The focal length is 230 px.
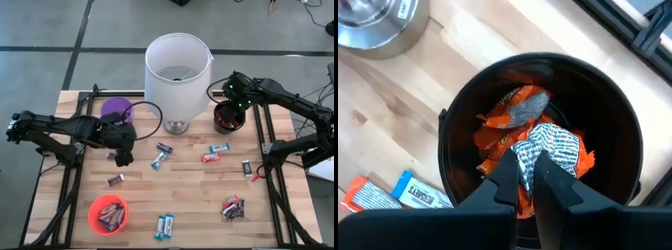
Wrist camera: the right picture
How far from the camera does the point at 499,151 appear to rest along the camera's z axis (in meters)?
0.211

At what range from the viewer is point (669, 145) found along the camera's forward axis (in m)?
0.279

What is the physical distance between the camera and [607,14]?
0.259 metres

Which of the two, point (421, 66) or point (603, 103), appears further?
point (421, 66)

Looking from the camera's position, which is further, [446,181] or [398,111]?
[398,111]

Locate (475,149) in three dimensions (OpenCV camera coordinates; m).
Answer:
(-0.030, 0.025, 0.231)

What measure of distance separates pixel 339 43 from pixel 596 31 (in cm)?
29.1

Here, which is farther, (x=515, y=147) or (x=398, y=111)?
(x=398, y=111)

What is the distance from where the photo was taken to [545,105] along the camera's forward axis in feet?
0.752

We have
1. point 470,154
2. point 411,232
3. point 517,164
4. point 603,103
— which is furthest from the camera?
point 470,154

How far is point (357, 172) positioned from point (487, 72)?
225 millimetres

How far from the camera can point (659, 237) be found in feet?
0.118

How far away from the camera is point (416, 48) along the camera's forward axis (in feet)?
0.903

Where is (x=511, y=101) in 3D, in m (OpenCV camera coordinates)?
(0.007, -0.022, 0.221)

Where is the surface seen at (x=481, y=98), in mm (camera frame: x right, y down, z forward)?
(-20, -23, 200)

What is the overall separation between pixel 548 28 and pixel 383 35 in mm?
186

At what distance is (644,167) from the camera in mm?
279

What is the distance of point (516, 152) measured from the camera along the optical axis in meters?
0.100

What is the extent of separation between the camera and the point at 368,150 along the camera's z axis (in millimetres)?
277

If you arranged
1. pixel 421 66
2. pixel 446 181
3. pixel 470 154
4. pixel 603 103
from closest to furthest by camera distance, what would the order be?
pixel 446 181 → pixel 603 103 → pixel 470 154 → pixel 421 66

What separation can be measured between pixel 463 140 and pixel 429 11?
0.568 ft

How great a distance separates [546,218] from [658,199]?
261 mm

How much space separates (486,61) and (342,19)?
6.06 inches
